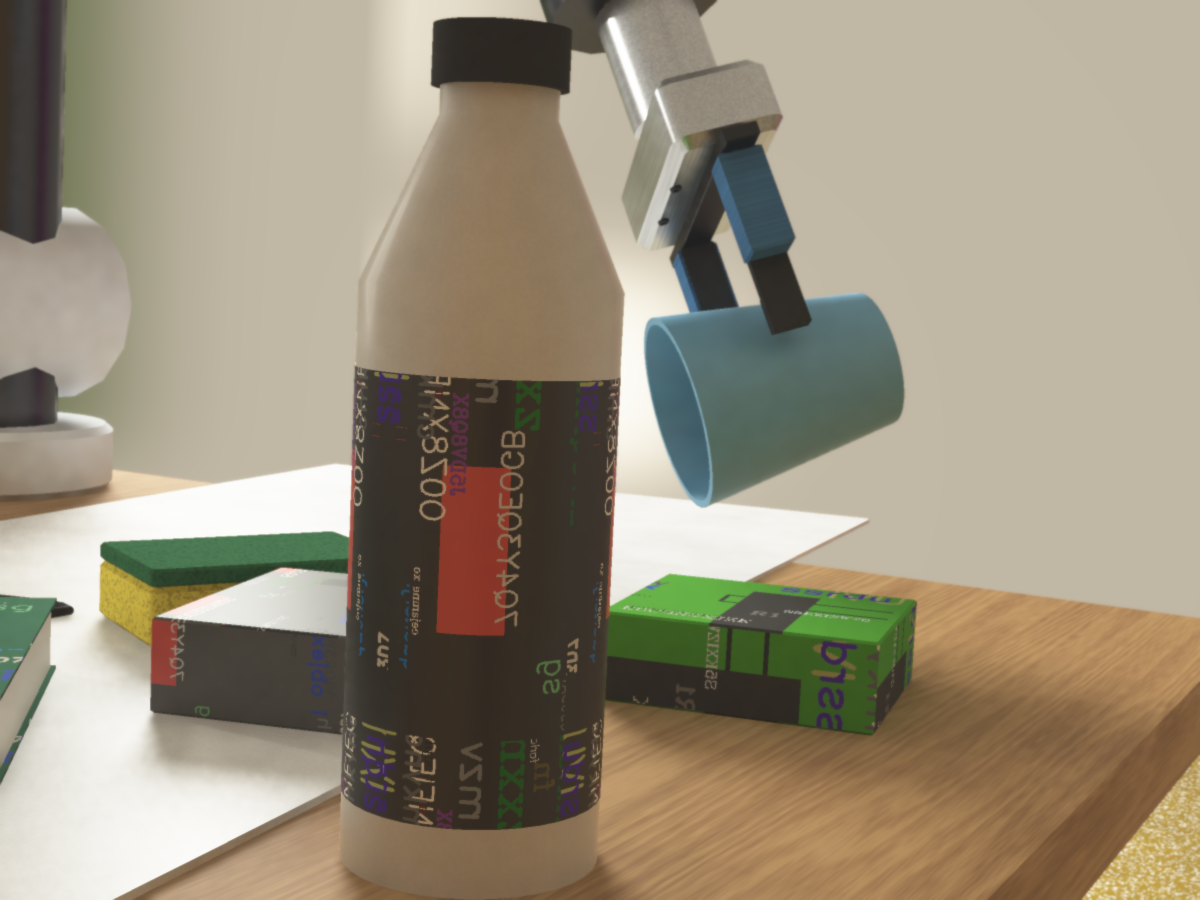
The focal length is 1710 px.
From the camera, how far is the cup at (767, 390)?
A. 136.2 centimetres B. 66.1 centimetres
B
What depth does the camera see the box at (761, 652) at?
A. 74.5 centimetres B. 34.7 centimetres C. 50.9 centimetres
C
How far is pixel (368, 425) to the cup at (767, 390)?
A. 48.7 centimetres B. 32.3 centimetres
B
